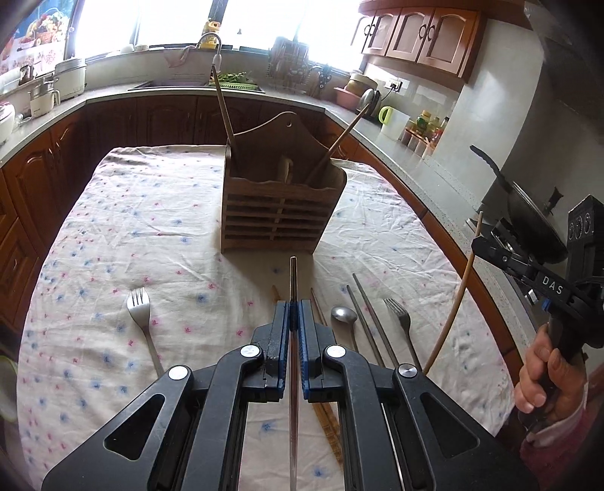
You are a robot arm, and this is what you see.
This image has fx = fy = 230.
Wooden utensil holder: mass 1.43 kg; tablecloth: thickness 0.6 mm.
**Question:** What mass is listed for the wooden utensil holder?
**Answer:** 1.43 kg

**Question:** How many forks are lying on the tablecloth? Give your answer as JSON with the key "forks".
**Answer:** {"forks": 2}

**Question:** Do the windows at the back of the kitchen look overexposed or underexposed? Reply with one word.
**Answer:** Overexposed

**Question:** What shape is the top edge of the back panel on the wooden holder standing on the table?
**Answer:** It rises in a curved, rounded peak in the middle.

**Question:** Please tell me whether the spot at pixel [120, 346] or the slatted wooden utensil holder seen at [281, 212] is farther from the camera.
**Answer:** the slatted wooden utensil holder seen at [281, 212]

